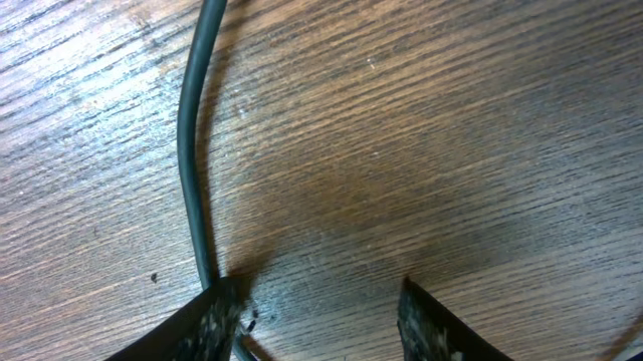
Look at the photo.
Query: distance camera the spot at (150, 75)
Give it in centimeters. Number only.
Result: 7.4
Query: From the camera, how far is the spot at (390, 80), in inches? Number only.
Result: 2.9
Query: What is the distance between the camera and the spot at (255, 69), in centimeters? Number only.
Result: 7.3
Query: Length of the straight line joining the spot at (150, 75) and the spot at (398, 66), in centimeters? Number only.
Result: 5.6
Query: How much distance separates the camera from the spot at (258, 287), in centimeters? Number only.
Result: 9.7
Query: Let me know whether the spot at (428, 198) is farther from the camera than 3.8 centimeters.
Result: yes
